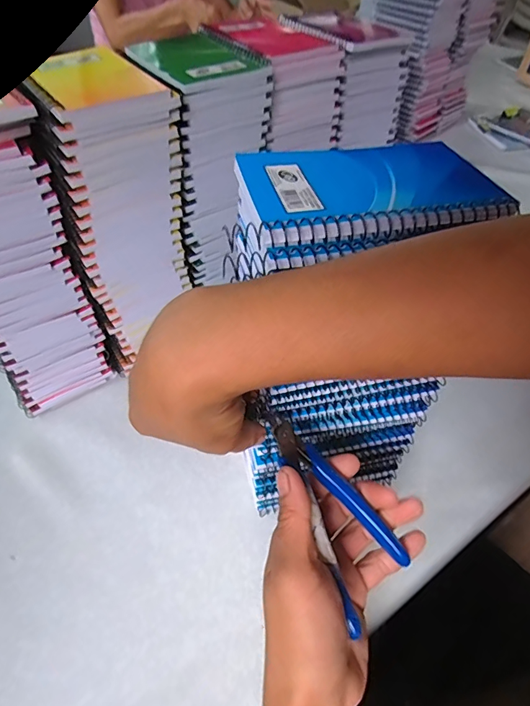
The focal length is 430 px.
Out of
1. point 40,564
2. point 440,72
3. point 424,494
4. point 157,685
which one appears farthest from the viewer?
point 440,72

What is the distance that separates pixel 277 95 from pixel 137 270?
0.206 meters

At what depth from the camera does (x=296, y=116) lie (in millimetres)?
421

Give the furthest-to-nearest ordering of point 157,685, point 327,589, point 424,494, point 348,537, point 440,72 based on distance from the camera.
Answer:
point 440,72 > point 424,494 > point 157,685 > point 348,537 > point 327,589

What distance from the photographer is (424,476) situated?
0.415 meters

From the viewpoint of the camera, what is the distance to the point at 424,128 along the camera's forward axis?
0.918 meters

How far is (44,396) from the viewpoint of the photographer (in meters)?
0.456

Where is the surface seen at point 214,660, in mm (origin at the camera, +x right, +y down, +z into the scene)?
(-37, 225, 317)

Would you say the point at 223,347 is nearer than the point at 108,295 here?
Yes

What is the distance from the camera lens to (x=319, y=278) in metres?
0.168

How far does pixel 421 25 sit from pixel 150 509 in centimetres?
88.5

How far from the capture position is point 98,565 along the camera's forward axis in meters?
0.362

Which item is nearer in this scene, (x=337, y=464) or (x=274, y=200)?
(x=274, y=200)

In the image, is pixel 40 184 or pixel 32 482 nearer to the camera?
pixel 40 184

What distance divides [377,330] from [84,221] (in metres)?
0.284

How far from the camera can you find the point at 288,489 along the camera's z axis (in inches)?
9.23

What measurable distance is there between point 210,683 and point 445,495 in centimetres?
25.2

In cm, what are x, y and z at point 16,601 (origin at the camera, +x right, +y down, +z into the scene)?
(-19.8, 19.8, 34.6)

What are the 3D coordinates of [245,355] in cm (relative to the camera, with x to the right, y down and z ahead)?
(-0.7, 0.1, 16.0)

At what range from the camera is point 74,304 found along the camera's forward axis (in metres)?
0.405

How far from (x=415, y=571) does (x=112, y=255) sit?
379mm

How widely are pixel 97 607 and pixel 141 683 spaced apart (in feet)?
0.212

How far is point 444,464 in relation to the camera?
421mm
